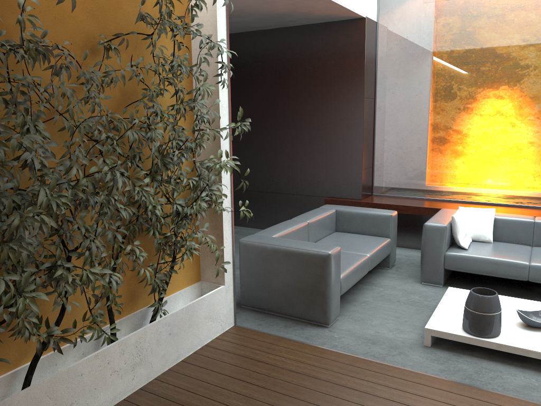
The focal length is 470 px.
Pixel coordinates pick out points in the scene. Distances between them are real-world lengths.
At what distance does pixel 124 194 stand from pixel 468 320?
103 inches

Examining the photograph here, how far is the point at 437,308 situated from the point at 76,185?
3.03 meters

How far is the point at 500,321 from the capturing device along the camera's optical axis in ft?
11.2

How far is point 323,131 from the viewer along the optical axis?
6.60 metres

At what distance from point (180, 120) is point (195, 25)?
28.7 inches

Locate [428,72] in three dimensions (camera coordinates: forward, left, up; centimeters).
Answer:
(622, -210, 174)

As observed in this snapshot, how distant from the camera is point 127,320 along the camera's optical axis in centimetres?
324

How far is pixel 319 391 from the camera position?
3.01 m

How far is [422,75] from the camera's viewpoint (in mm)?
6263

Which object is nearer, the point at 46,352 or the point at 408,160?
the point at 46,352

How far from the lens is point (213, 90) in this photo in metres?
3.57

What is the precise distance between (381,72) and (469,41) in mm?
1169

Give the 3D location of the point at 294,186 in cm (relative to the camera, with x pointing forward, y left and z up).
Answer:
(698, -36, 24)

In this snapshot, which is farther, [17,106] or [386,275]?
[386,275]

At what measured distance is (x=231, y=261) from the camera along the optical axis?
12.7 ft

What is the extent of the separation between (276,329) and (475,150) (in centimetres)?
380

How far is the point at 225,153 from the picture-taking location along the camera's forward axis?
3526 millimetres

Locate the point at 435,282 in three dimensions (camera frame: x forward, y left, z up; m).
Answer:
(4.85, -1.71, -0.82)

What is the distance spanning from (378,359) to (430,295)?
145 centimetres

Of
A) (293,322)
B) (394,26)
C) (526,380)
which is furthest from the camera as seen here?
(394,26)

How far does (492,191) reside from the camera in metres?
6.06

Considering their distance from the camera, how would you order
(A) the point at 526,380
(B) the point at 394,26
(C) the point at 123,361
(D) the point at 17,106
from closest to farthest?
(D) the point at 17,106 → (C) the point at 123,361 → (A) the point at 526,380 → (B) the point at 394,26

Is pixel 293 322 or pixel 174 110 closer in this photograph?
pixel 174 110
